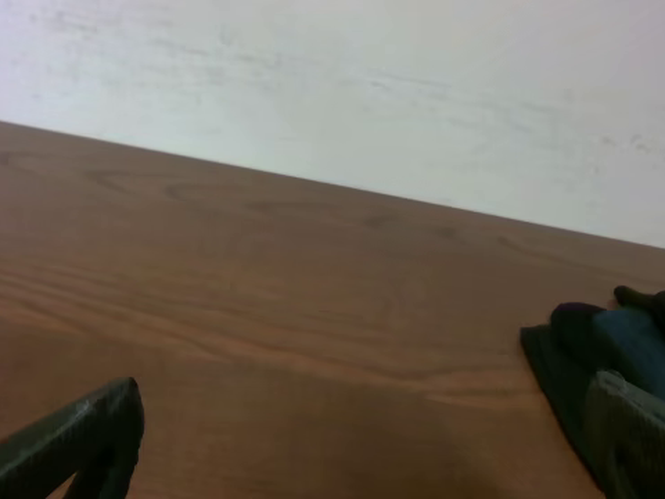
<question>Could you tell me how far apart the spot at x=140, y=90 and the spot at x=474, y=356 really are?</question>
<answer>about 507 millimetres</answer>
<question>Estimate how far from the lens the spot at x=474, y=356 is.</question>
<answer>about 363 millimetres</answer>
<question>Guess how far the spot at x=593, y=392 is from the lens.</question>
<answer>about 86 millimetres</answer>
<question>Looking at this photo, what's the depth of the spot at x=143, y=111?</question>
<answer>about 591 millimetres</answer>
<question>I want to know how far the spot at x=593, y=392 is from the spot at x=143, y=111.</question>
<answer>about 619 millimetres</answer>
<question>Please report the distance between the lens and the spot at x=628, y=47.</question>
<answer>about 488 millimetres</answer>
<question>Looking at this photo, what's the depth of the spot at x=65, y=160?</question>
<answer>about 555 millimetres</answer>
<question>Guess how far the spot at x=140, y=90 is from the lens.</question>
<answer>about 578 millimetres</answer>
